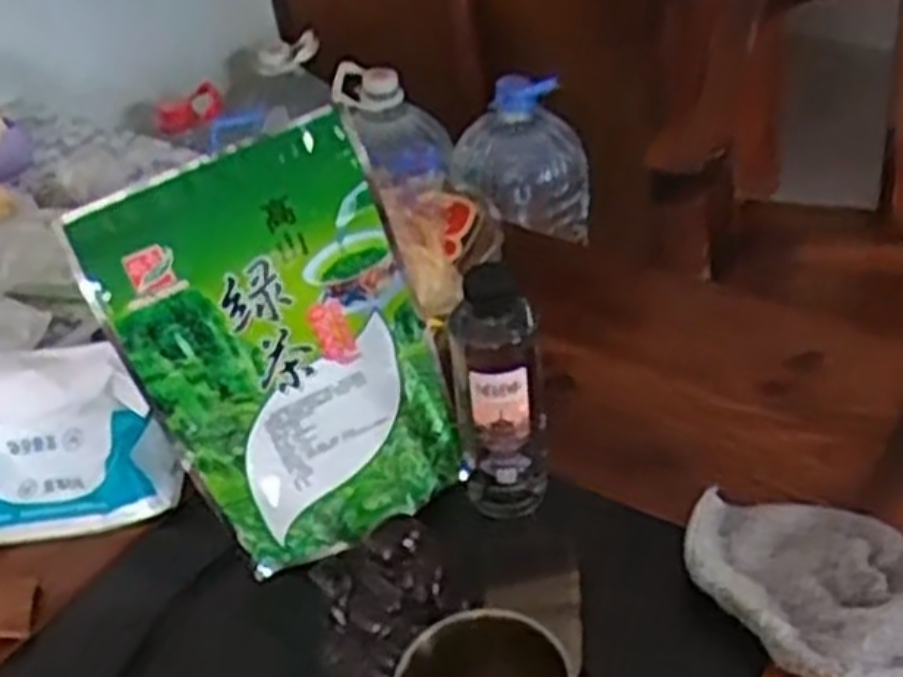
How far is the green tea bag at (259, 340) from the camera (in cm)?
65.7
